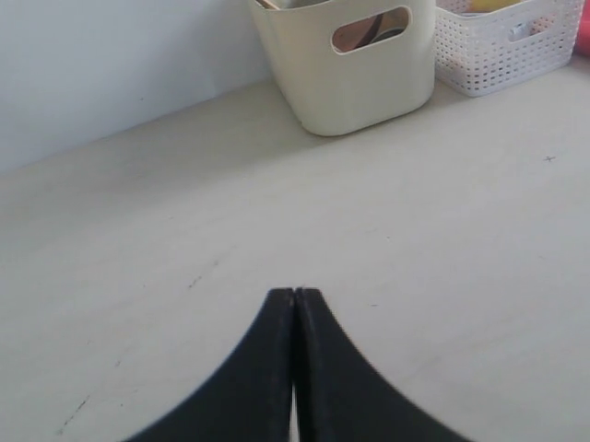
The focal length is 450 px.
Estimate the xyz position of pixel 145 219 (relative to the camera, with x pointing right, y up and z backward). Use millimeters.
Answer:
(-151, -19, -464)

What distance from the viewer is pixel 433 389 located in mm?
261

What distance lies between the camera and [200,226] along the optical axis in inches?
17.02

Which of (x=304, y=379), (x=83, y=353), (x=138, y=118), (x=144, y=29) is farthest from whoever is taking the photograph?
(x=138, y=118)

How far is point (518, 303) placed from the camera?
0.952ft

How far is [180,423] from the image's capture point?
6.1 centimetres

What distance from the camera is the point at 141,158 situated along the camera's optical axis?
0.57 metres

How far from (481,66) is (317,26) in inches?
7.26

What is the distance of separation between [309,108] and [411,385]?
0.30 metres

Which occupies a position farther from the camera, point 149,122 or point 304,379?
point 149,122

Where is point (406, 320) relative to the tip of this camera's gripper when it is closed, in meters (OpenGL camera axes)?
(0.073, -0.047, -0.180)

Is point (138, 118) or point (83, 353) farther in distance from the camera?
point (138, 118)

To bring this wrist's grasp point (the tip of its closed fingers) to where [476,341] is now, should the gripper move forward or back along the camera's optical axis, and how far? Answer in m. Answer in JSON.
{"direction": "forward", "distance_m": 0.158}

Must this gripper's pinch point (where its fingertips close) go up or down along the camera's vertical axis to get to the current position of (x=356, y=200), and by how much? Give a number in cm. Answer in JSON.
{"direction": "up", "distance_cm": 3.2}

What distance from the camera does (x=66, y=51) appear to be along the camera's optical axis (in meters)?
0.58

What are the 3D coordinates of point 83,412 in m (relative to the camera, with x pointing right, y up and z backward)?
(-0.140, -0.142, -0.307)

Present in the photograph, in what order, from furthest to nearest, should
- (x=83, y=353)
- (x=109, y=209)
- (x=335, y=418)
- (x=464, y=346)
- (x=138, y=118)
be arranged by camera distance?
(x=138, y=118)
(x=109, y=209)
(x=83, y=353)
(x=464, y=346)
(x=335, y=418)

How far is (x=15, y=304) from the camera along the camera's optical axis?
16.11 inches

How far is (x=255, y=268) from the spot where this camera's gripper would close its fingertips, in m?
0.26

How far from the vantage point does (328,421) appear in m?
0.06

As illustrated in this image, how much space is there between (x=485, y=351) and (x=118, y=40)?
1.802ft

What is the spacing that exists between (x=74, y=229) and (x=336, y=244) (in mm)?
288

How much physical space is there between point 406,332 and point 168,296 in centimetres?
19.2

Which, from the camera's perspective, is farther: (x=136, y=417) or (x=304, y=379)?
(x=136, y=417)

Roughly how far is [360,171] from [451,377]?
0.719 ft

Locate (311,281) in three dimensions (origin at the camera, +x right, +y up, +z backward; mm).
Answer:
(14, -62, -346)

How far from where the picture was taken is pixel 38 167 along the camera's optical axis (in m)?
0.62
